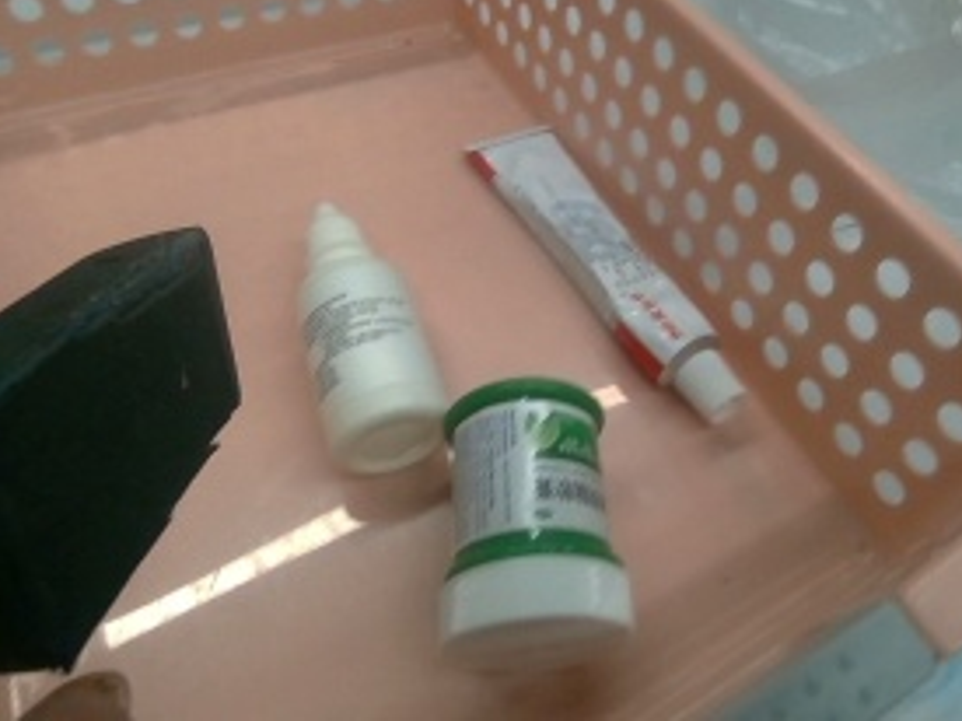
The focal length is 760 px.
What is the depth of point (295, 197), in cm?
25.2
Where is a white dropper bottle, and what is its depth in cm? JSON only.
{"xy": [358, 355], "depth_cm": 18.4}
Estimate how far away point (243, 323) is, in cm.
21.9
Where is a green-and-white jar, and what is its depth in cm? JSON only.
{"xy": [529, 519], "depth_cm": 15.6}
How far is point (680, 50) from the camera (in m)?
0.20
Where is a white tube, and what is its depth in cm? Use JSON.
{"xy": [610, 267], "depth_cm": 22.8}
